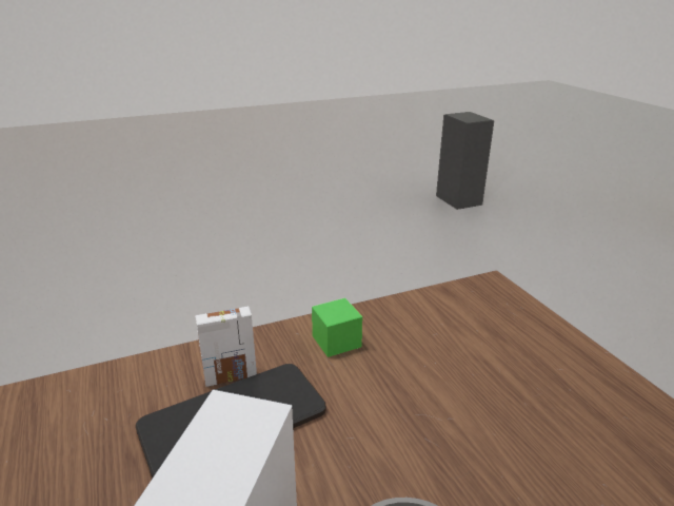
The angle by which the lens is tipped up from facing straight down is 62°.
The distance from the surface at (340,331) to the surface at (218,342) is 114 mm.
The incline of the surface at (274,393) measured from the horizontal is 0°.
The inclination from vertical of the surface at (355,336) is 0°.
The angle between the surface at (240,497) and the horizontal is 1°.
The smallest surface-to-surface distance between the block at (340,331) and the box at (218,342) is 67 mm.
